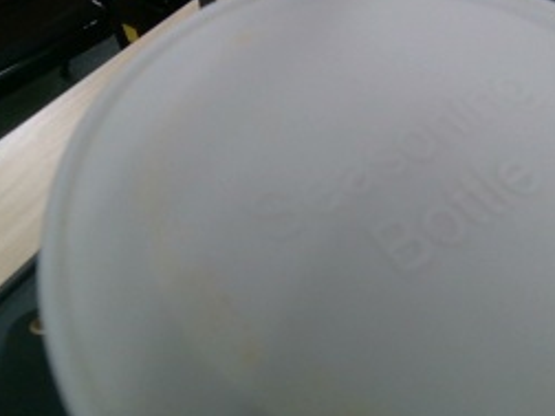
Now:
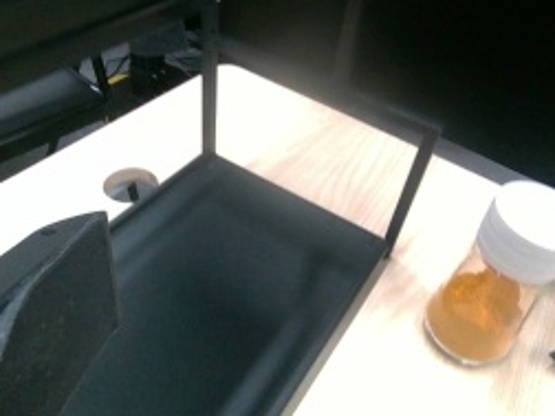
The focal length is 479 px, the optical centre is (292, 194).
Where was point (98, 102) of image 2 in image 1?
[102, 18]
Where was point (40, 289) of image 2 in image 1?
on the gripper
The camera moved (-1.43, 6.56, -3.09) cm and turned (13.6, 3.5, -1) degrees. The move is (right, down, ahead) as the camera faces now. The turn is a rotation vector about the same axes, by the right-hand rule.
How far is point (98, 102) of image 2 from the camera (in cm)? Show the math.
In image 1: (102, 18)
Lens distortion: small
Without the rotation = (102, 18) rotated by (-13.6, -3.5, 1) degrees = (81, 133)
Parallax in y = 133 - 102 = 31 px
Pixels from centre = 133 - 194 = -61 px
Depth = (focal length * move down - pixels from centre * move ahead) / parallax = (479 * 6.56 - (-61) * (-3.09)) / 31 = (3142.24 - 188.49) / 31 = 2953.75 / 31 = 95.3 cm
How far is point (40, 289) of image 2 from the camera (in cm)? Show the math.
In image 1: it moves with the camera, so can't triangulate
Estimated depth ~ 6.8 cm
